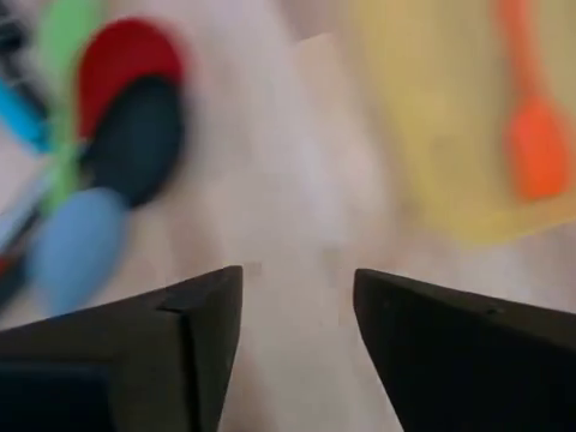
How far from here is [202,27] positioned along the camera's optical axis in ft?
0.954

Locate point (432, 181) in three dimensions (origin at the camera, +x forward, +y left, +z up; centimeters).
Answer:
(28.7, -10.4, 2.5)

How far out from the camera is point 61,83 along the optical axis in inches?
11.36

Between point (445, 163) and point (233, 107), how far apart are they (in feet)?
0.525

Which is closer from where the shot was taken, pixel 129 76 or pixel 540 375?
pixel 540 375

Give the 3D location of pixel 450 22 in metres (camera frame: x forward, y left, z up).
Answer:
(0.289, -0.117, 0.140)

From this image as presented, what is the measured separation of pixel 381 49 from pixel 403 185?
101mm

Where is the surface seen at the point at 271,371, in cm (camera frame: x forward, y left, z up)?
(28.5, 1.2, -11.5)

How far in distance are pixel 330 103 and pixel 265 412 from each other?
0.232 meters

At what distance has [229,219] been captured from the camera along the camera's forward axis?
0.287m

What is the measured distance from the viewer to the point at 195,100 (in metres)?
0.290

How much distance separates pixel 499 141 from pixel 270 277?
19.1 cm

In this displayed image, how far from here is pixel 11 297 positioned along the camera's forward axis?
0.912ft

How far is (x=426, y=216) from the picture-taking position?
0.944ft

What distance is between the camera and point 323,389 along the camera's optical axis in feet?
0.935

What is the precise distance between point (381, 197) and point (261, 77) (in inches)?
4.95

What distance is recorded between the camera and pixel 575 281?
0.935ft

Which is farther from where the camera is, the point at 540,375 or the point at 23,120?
the point at 23,120

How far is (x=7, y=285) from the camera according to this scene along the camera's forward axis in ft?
0.903
